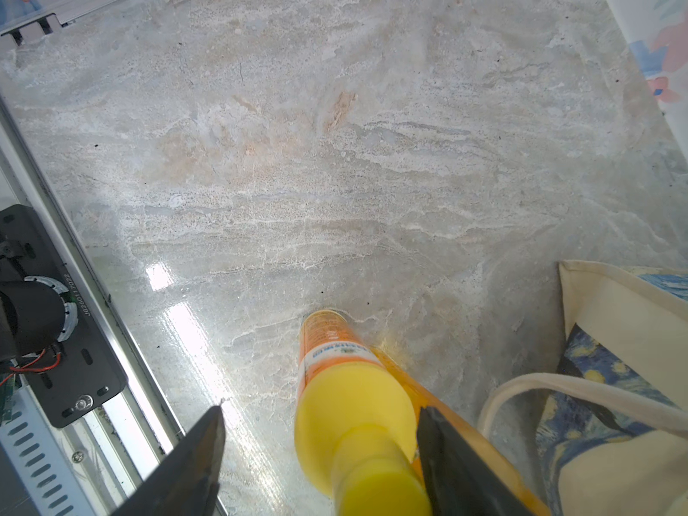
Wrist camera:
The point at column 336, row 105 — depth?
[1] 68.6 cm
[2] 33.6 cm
[2]
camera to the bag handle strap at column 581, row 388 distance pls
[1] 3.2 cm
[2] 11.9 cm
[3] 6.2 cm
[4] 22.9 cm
[4]
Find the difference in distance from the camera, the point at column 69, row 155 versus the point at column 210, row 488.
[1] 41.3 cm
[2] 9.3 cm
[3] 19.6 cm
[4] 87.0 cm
[3]
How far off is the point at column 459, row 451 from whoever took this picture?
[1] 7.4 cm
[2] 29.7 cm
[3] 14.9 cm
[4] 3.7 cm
[1]
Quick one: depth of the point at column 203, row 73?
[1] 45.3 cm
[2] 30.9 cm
[2]
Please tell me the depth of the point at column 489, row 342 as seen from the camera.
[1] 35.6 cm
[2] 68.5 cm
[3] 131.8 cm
[1]
